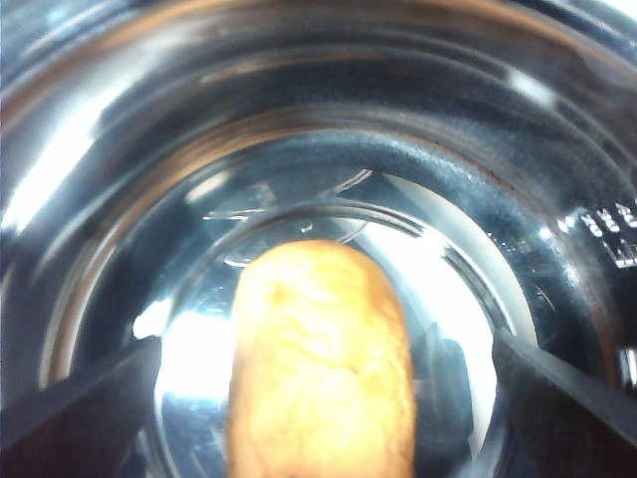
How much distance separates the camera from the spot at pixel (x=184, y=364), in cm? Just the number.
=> 16.7
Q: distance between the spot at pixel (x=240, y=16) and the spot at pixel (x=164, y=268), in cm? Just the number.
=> 9.5
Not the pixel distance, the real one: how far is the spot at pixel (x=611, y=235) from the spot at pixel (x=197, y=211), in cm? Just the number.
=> 12.5
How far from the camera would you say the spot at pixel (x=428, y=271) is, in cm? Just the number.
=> 17.0
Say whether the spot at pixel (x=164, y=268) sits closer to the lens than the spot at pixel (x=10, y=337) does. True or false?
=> false
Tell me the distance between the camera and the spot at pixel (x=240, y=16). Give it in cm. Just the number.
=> 9.9
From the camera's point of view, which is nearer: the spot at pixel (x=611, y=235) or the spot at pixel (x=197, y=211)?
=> spot at pixel (x=611, y=235)
